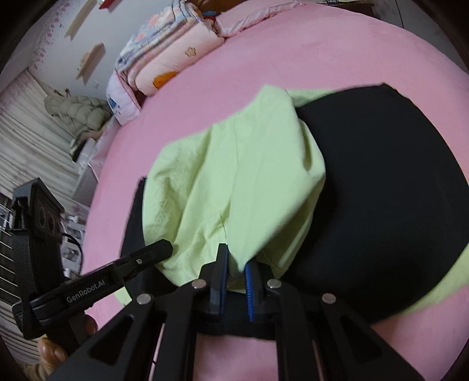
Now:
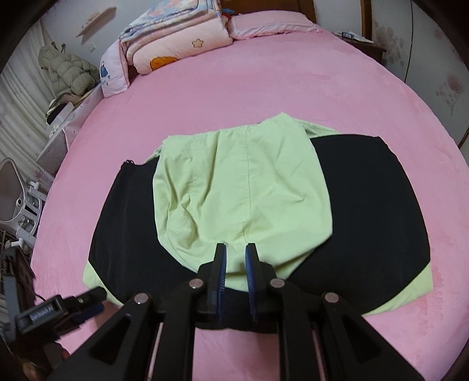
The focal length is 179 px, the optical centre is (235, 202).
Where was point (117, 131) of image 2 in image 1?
[135, 154]
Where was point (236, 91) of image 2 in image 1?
[234, 84]
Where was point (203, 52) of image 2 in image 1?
[199, 58]
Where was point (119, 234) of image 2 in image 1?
[140, 249]
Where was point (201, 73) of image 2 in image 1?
[200, 79]
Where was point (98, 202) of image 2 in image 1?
[125, 222]
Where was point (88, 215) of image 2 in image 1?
[118, 236]
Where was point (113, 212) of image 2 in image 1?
[135, 229]
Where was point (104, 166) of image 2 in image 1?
[128, 188]
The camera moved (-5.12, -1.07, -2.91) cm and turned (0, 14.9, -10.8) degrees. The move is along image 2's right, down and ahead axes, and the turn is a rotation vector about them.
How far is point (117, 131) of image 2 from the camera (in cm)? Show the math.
In image 1: (135, 154)
Lens distortion: too large to triangulate
Estimated depth ≈ 50.5 cm
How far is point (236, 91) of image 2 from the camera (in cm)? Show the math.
In image 1: (234, 84)
Lens distortion: too large to triangulate
Estimated depth ≈ 42.2 cm
